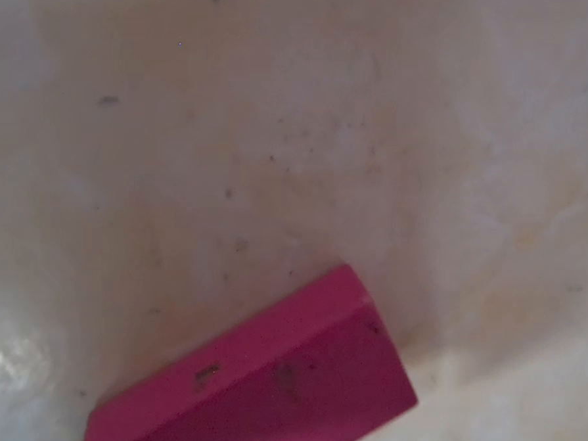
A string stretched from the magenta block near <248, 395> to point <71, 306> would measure 4cm.
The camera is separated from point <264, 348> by 8cm.
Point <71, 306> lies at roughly 8cm from the camera.
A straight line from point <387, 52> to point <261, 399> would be 6cm long.
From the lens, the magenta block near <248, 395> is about 8cm away.
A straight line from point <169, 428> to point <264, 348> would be 2cm long.
